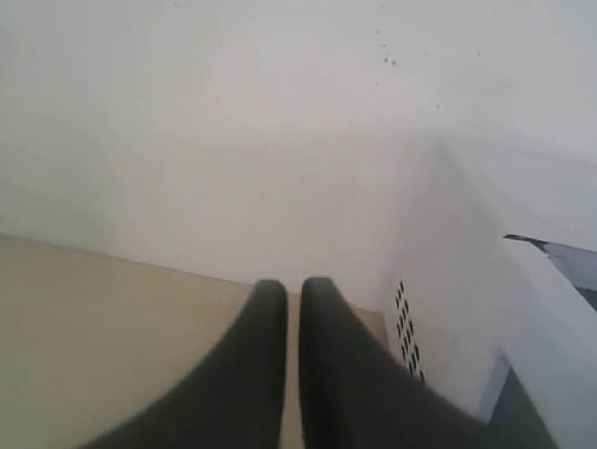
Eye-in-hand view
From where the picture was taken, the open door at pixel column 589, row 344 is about 29.4 cm away.
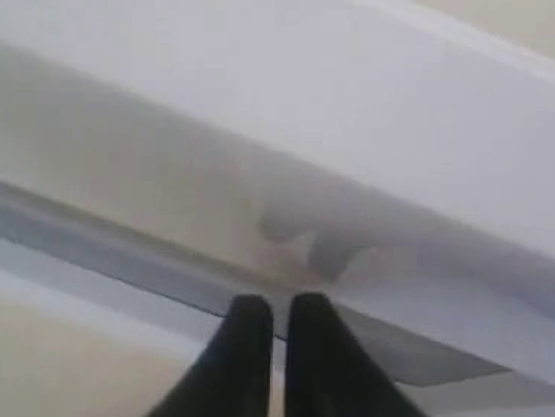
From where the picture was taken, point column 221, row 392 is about 8.6 cm away.
